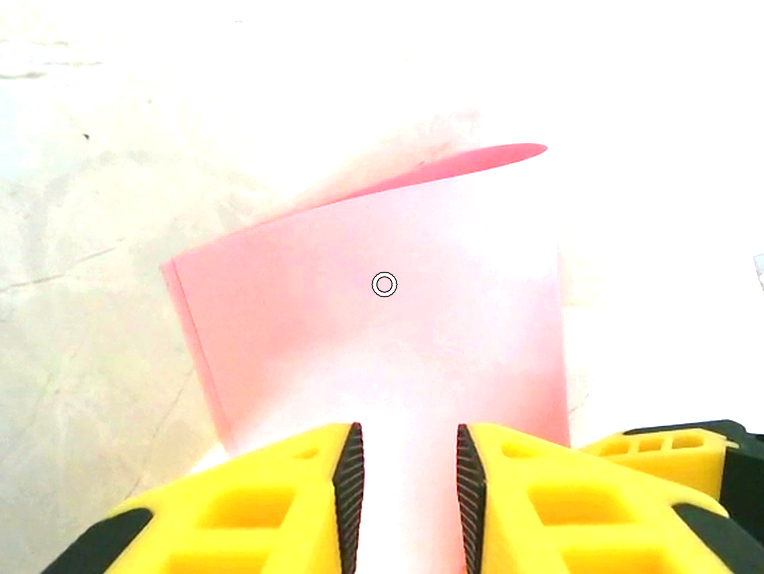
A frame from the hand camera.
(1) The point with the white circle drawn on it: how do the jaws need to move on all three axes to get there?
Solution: 0.2 inches left, 0.6 inches up and 1.1 inches forward to reach the point with the white circle drawn on it.
